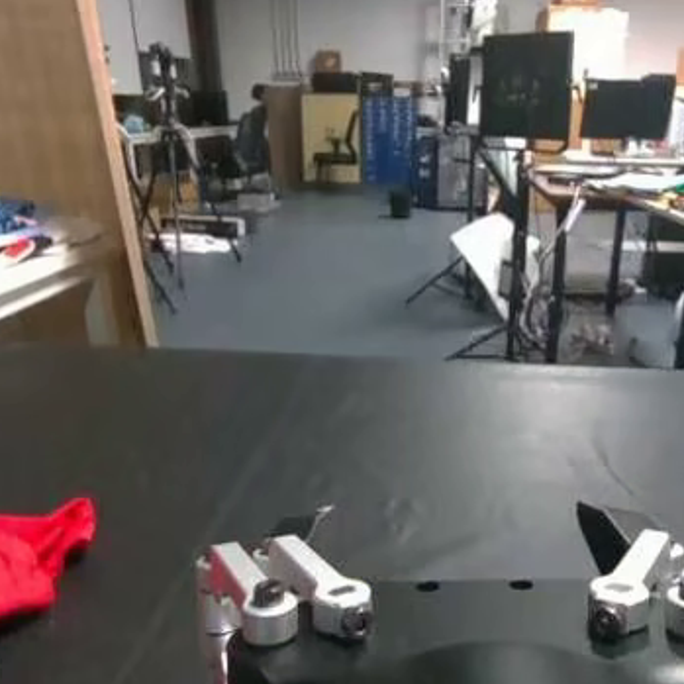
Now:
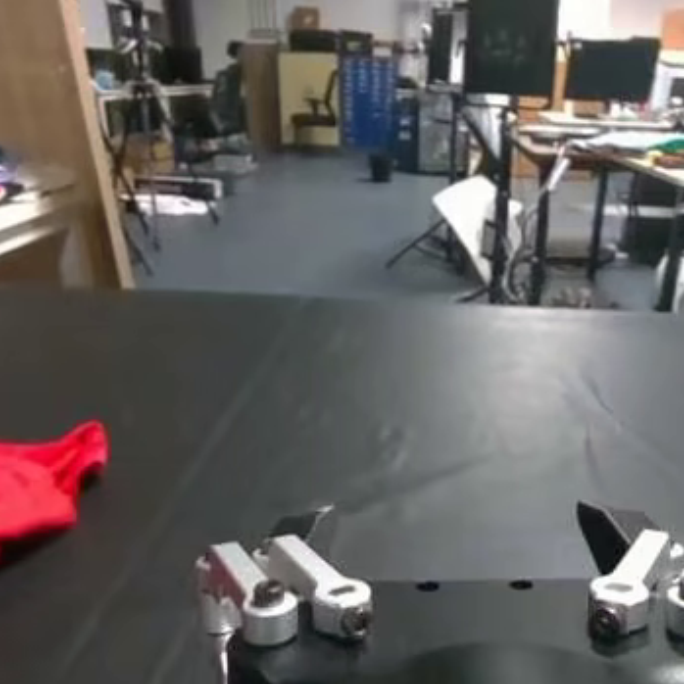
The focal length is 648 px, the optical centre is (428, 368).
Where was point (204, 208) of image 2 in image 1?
[228, 246]
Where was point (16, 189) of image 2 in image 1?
[45, 242]
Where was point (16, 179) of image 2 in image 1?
[46, 233]
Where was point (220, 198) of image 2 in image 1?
[243, 236]
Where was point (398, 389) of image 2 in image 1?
[408, 455]
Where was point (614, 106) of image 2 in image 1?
[630, 144]
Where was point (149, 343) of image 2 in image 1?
[166, 407]
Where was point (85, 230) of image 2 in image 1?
[110, 279]
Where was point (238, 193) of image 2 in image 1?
[260, 230]
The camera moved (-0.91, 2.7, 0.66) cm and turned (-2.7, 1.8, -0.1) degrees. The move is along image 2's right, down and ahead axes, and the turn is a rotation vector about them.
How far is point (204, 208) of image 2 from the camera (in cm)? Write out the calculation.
Same point in image 1: (228, 246)
Lens distortion: small
Without the rotation = (228, 246) rotated by (2.7, -1.8, 0.1) degrees = (204, 212)
Disparity in y = 212 - 208 = 4 px, too small to triangulate
Depth by eye ≈ 452.6 cm
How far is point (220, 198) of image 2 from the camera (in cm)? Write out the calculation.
Same point in image 1: (243, 236)
Lens distortion: small
Without the rotation = (243, 236) rotated by (2.7, -1.8, 0.1) degrees = (219, 202)
Disparity in y = 202 - 198 = 4 px, too small to triangulate
Depth by eye ≈ 489.7 cm
